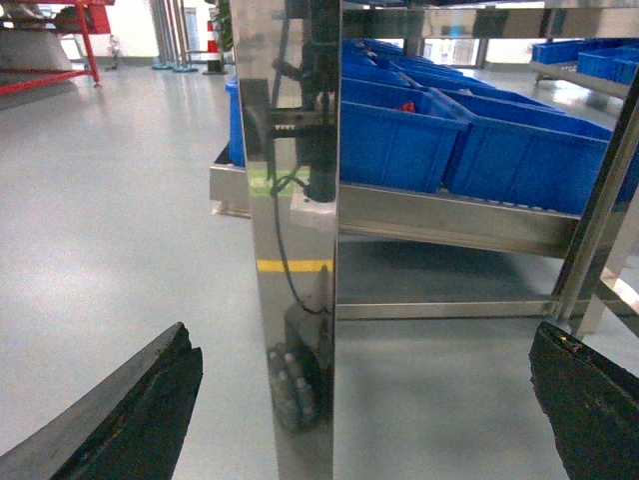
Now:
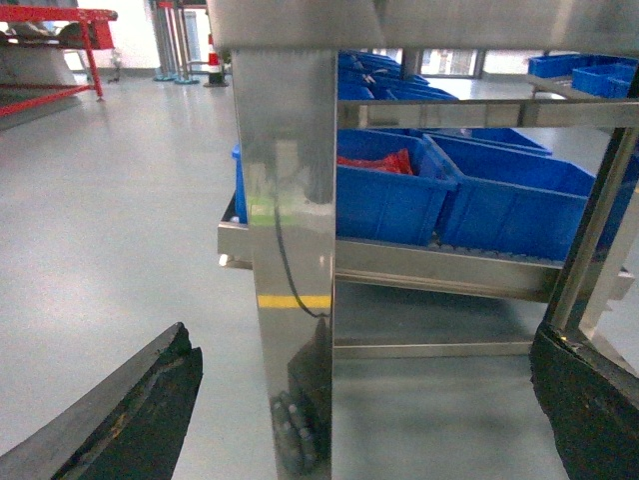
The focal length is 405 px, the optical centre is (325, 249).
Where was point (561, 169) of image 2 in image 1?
[577, 126]
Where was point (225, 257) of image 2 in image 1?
[218, 204]
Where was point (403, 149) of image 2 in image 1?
[409, 102]
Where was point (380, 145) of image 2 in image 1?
[385, 97]
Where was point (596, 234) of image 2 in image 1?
[620, 173]
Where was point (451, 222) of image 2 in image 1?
[462, 169]
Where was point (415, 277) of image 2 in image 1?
[423, 229]
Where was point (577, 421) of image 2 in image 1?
on the gripper
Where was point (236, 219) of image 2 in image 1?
[230, 165]
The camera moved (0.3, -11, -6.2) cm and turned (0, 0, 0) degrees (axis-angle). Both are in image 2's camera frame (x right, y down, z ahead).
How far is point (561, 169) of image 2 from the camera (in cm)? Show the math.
Same point in image 1: (577, 126)
Lens distortion: small
Corrected for the turn = (577, 126) rotated by (0, 0, 0) degrees = (577, 126)
Parallax in y = 126 - 169 = -43 px
Pixels from centre = 126 - 249 = -123 px
Depth = (focal length * move down - pixels from centre * move ahead) / parallax = (405 * (-11) - (-123) * (-6.2)) / (-43) = (-4455 - 762.6) / (-43) = -5217.6 / (-43) = 121.3 cm
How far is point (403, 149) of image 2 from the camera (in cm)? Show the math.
Same point in image 1: (409, 102)
Lens distortion: small
Corrected for the turn = (409, 102) rotated by (0, 0, 0) degrees = (409, 102)
Parallax in y = 102 - 149 = -47 px
Pixels from centre = 102 - 249 = -147 px
Depth = (focal length * move down - pixels from centre * move ahead) / parallax = (405 * (-11) - (-147) * (-6.2)) / (-47) = (-4455 - 911.4) / (-47) = -5366.4 / (-47) = 114.2 cm
